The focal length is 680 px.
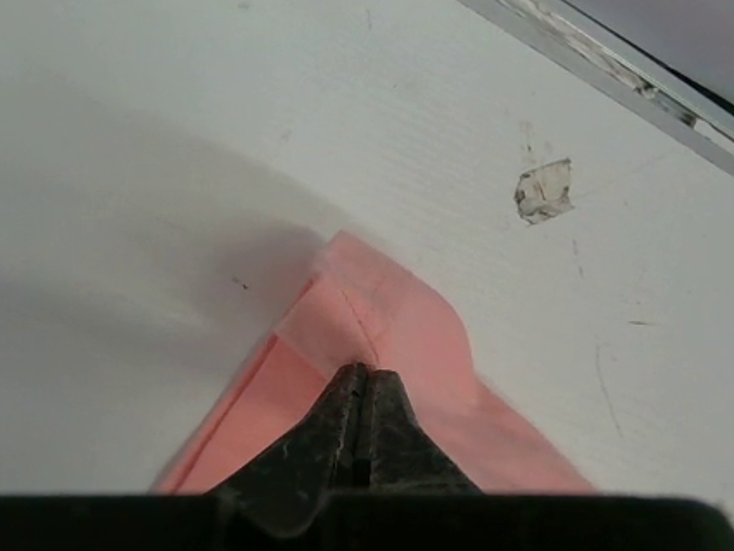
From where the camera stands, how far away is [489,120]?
258 mm

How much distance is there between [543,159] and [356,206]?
81 millimetres

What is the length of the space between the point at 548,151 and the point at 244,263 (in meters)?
0.128

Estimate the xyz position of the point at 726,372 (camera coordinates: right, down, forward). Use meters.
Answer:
(0.161, 0.043, 0.294)

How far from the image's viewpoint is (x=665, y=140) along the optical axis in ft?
0.946

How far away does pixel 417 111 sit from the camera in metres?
0.248

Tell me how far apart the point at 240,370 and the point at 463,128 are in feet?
0.392

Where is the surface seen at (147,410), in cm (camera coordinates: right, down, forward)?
(-6.8, 4.2, 21.0)

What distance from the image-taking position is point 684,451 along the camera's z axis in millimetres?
283

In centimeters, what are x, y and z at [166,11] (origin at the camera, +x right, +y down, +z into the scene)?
(-6.3, -8.3, 21.9)

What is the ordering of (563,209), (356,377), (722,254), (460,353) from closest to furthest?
1. (356,377)
2. (460,353)
3. (563,209)
4. (722,254)

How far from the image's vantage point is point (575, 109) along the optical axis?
0.272 m

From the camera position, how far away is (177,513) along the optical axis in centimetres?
3.4

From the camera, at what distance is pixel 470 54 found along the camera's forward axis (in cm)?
25.6

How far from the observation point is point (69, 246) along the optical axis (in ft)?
0.674

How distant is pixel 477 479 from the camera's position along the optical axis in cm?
24.2

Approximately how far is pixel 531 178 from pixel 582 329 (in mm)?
63

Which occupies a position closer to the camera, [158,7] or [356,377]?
[356,377]

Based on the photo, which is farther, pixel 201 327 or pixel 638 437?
pixel 638 437

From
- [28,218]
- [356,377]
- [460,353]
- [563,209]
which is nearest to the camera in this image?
[356,377]

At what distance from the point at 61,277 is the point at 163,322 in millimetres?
32

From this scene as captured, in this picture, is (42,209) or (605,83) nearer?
(42,209)

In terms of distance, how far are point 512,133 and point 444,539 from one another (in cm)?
24.4
